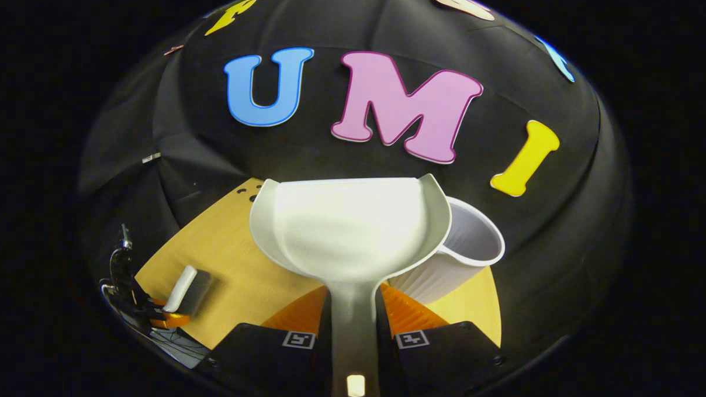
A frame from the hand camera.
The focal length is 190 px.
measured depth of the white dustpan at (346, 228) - 18 cm
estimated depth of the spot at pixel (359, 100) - 43 cm
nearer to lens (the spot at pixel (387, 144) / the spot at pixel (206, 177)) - the spot at pixel (387, 144)
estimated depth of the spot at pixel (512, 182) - 44 cm
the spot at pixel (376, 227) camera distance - 18 cm
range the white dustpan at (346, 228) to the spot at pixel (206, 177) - 84 cm
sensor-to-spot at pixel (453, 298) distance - 40 cm
